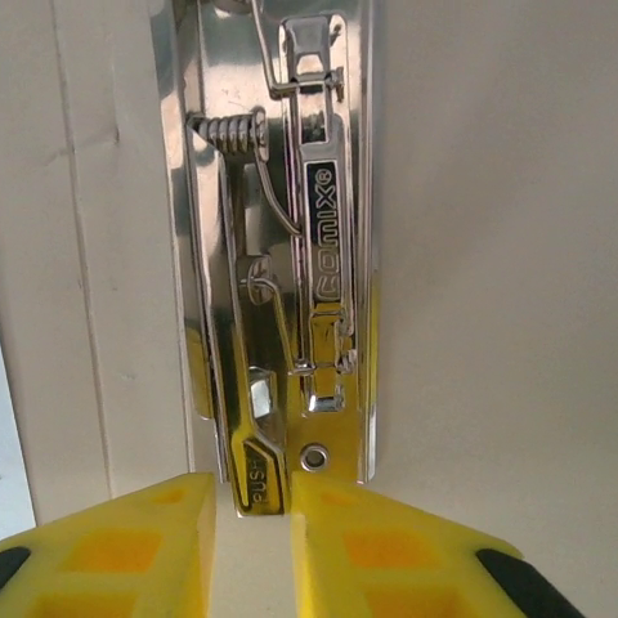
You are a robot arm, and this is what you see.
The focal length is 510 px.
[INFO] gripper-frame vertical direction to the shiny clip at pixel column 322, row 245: Up.
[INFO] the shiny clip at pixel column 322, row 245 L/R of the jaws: Right.
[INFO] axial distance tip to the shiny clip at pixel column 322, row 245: 1.3 cm.
